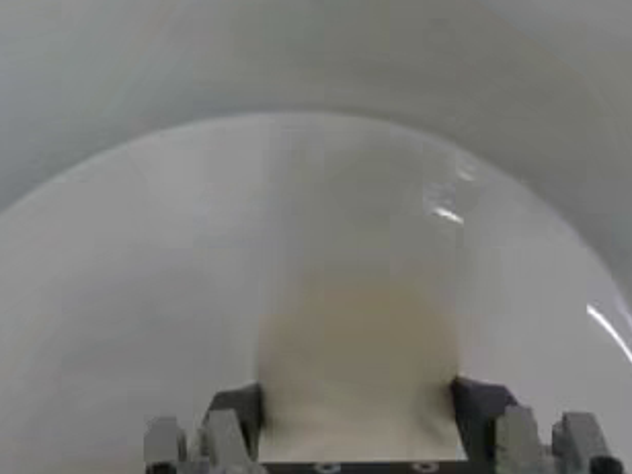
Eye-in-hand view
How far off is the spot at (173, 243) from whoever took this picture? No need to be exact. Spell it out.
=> twenty-three centimetres
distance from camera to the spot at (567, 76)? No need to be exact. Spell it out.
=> twenty-nine centimetres
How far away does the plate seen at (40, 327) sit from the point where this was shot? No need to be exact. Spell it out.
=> twenty-three centimetres
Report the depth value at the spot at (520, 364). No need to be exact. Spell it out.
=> twenty-six centimetres
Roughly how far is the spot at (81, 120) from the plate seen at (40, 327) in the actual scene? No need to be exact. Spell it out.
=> seven centimetres
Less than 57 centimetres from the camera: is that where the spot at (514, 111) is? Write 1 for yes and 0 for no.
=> 1
